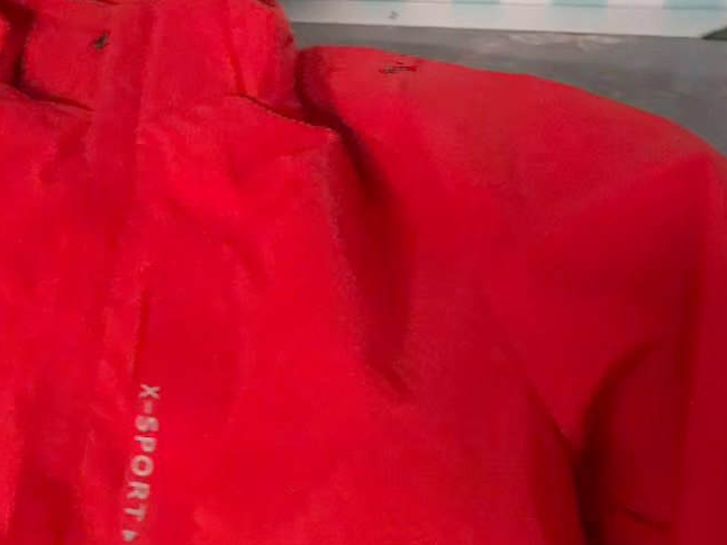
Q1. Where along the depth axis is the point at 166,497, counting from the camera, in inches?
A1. About 12.2 inches.

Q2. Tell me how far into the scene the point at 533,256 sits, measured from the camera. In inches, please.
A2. About 10.6 inches.

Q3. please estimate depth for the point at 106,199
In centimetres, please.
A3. About 35.2 centimetres.

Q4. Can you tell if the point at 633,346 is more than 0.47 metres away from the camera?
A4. Nope.

